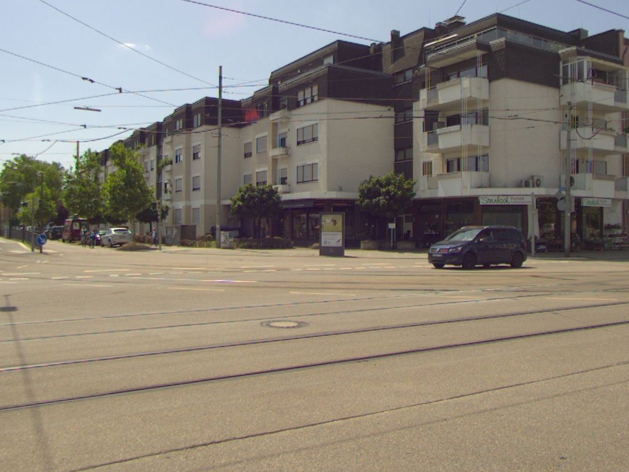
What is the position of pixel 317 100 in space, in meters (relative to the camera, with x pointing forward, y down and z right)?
(40.20, -9.35, 0.14)

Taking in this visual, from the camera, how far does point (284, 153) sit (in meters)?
44.1

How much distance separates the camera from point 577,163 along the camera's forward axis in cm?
3861

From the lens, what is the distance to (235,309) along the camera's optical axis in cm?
944

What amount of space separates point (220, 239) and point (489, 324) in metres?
30.4

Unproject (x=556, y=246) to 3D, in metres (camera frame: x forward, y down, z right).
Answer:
(37.07, 0.61, 15.37)

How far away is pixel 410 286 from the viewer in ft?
44.6

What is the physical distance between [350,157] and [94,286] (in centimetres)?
3021

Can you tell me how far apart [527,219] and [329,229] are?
12.9m

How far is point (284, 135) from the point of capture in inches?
1720

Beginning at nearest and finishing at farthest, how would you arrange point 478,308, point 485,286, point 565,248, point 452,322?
point 452,322, point 478,308, point 485,286, point 565,248

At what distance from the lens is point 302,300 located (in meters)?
10.6

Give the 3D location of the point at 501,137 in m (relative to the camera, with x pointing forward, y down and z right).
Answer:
(34.52, -5.69, 11.18)

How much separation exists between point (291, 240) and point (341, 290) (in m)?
27.9

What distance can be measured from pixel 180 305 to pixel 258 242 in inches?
1077

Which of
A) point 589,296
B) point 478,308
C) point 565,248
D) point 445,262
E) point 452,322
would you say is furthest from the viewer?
point 565,248

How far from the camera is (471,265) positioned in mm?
21165

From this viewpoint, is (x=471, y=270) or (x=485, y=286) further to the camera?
(x=471, y=270)

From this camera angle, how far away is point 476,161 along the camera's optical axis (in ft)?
114

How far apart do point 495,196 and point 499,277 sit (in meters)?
19.0

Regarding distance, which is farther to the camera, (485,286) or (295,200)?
(295,200)

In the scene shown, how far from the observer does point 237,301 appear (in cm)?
1042
